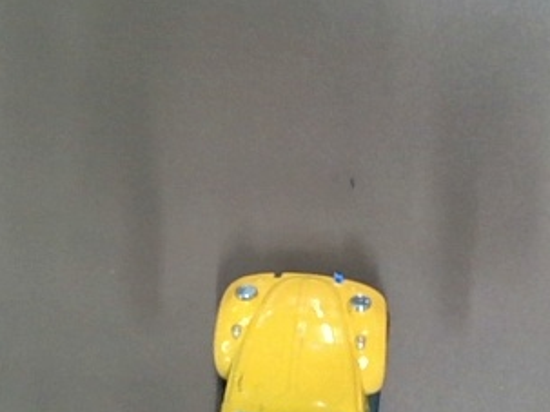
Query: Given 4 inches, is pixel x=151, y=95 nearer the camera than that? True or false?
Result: False.
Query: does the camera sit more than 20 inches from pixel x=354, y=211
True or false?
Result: False.
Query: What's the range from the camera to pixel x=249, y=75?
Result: 8.1 inches.
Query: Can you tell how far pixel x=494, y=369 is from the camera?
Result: 7.9 inches.
